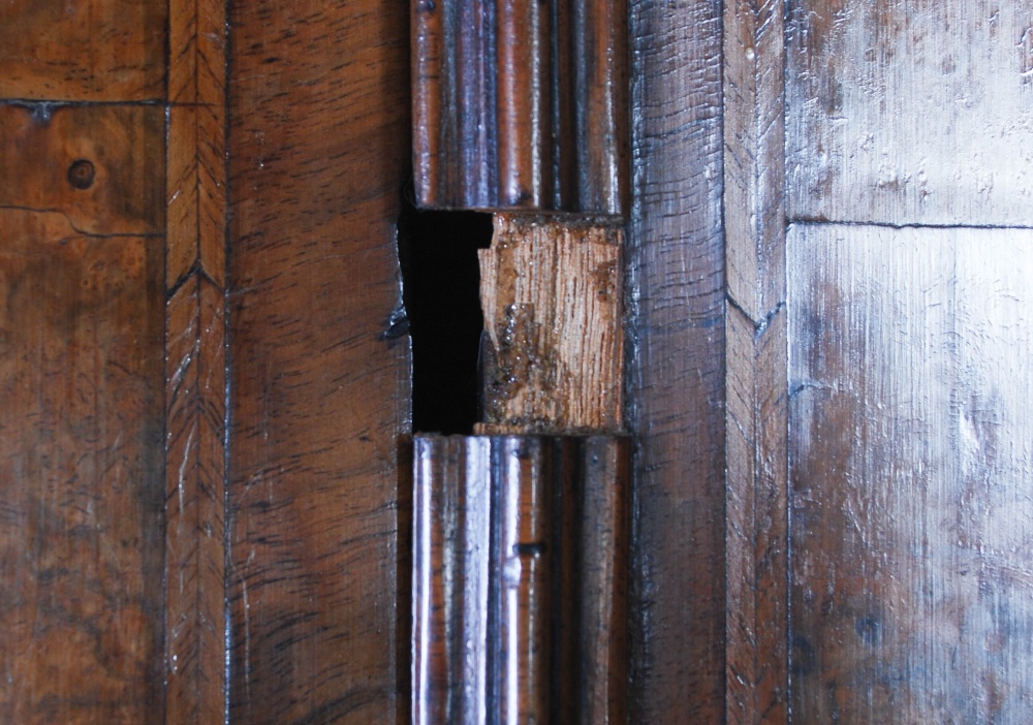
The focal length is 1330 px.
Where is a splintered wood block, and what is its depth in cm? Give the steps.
Location: (551, 327)
Endpoints: (551, 222), (551, 431)
Apparent size = 431 − 222 = 209 px
True size ≈ 3.2 cm
Depth = focal length × true size ÷ apparent size = 1330 × 3.2 ÷ 209 = 20.4 cm
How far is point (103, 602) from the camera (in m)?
0.201
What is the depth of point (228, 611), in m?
0.202
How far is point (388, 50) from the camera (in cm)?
20.7
